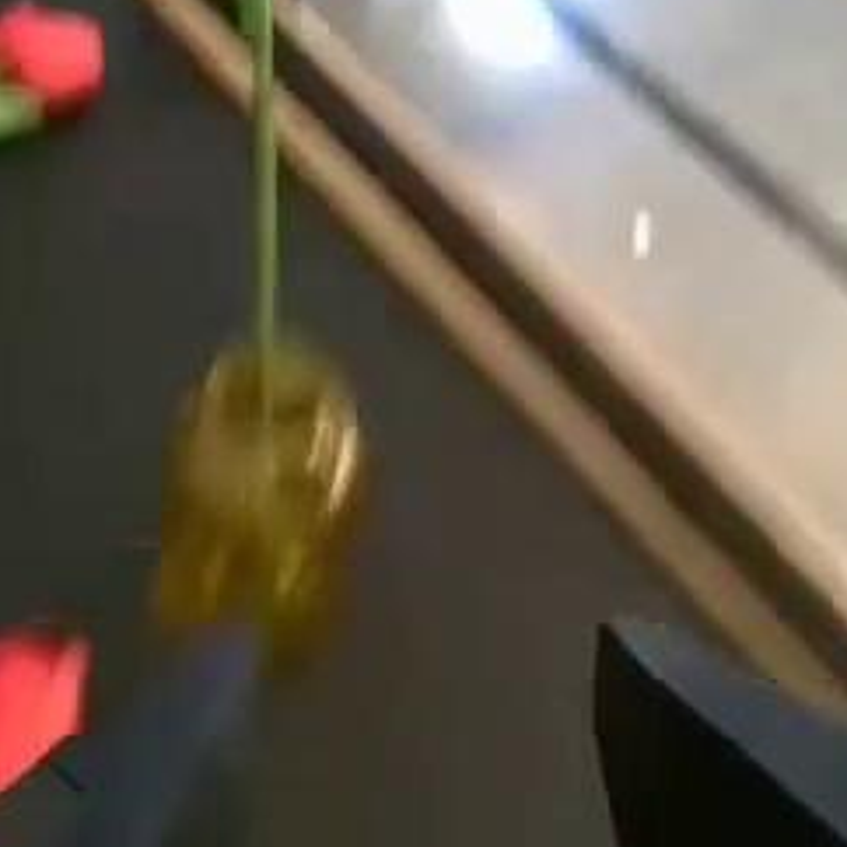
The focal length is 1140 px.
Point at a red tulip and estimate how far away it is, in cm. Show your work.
Location: (43, 43)
Opposite edges: (8, 9), (96, 89)
Size in the image = √((96 - 8)² + (89 - 9)²) = 119 px
Actual size ≈ 5.4 cm
Depth = focal length · actual size / size in the image = 1140 · 5.4 / 119 = 51.7 cm
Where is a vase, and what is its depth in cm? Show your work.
Location: (271, 453)
Opposite edges: (170, 476), (355, 517)
Size in the image = √((355 - 170)² + (517 - 476)²) = 189 px
Actual size ≈ 5.2 cm
Depth = focal length · actual size / size in the image = 1140 · 5.2 / 189 = 31.4 cm
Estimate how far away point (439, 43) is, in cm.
184.6
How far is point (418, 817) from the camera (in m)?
0.340
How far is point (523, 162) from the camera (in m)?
1.759
